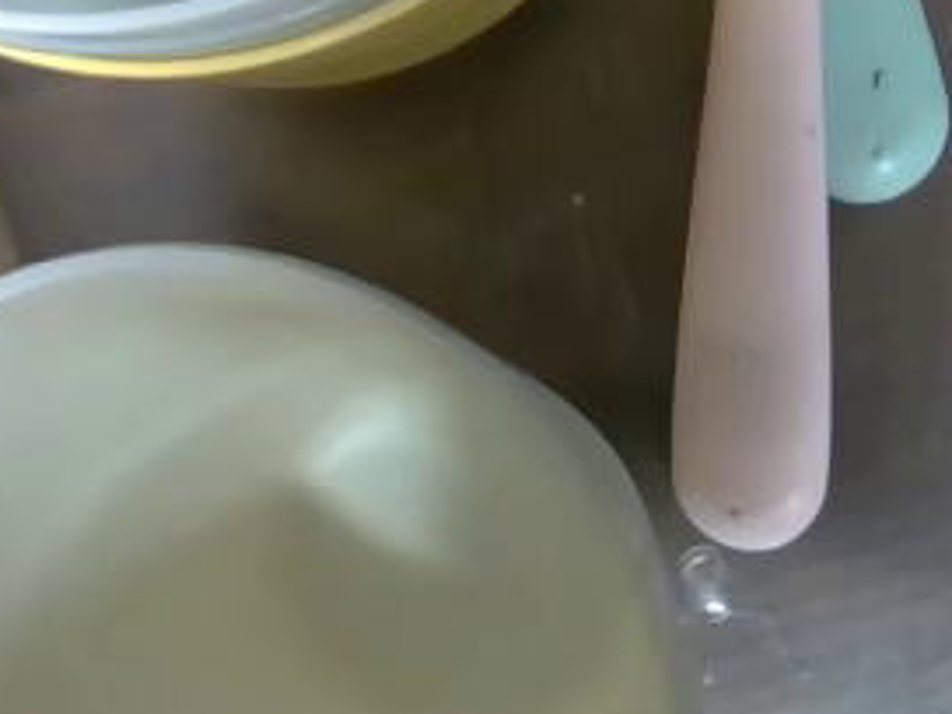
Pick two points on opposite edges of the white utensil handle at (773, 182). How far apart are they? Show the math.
Real size ≈ 1.7 cm
Endpoints: (698, 182), (824, 182)
Size in the image = 824 - 698 = 126 px
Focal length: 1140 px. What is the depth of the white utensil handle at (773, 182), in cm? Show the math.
Distance = focal length × real size / size in the image = 1140 × 1.7 / 126 = 15.4 cm
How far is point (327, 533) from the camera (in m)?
0.161
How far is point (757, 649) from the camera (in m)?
0.165
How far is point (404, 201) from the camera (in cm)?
16.8
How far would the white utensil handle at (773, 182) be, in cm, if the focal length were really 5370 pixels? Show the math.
Distance = focal length × real size / size in the image = 5370 × 1.7 / 126 = 72.5 cm
